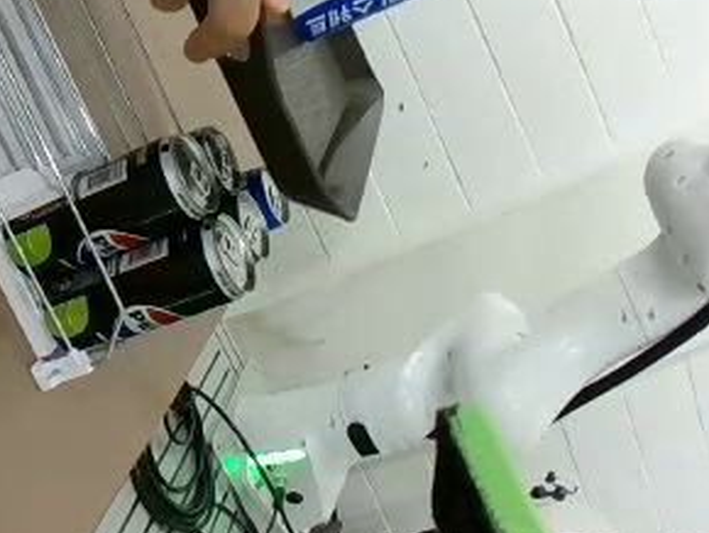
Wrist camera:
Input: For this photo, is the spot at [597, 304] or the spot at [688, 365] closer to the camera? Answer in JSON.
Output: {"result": "spot at [597, 304]"}
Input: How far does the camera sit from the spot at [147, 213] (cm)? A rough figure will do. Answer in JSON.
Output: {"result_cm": 51}
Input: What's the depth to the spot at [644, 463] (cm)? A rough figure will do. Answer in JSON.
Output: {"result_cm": 261}
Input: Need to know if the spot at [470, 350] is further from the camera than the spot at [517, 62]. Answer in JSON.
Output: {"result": false}
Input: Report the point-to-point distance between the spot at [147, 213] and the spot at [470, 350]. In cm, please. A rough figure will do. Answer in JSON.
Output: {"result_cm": 63}
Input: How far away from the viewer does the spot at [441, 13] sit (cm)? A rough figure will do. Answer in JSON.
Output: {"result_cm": 201}
